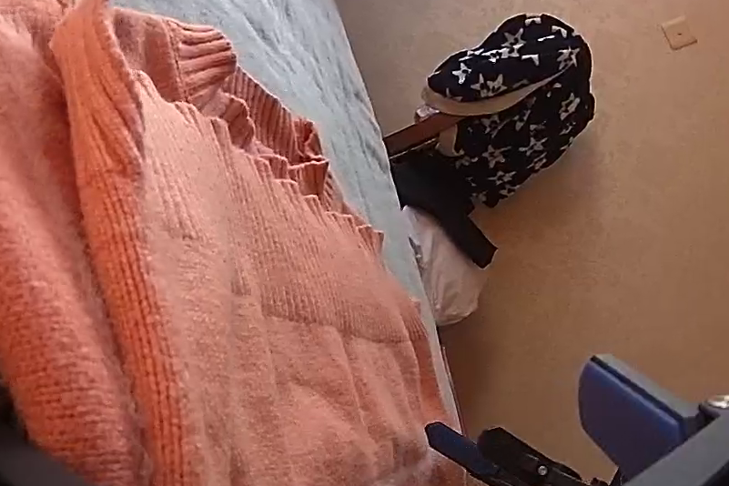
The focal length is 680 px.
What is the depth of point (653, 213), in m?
1.684
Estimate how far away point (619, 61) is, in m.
1.786
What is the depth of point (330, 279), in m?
0.332
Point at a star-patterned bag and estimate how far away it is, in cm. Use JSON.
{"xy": [521, 96], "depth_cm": 143.1}
